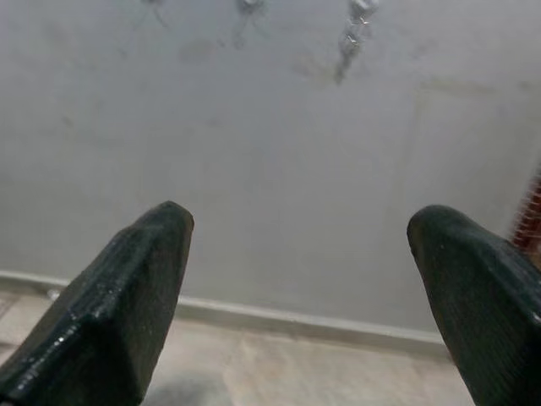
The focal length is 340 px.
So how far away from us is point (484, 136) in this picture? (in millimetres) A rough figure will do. about 786 millimetres
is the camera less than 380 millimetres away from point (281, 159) no
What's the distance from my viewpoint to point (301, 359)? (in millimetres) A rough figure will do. about 1009 millimetres
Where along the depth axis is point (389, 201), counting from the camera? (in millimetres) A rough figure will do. about 853 millimetres
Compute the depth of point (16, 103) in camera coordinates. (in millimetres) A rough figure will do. about 893 millimetres
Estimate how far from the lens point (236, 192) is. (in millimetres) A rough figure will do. about 899 millimetres
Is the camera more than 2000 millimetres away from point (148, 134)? no
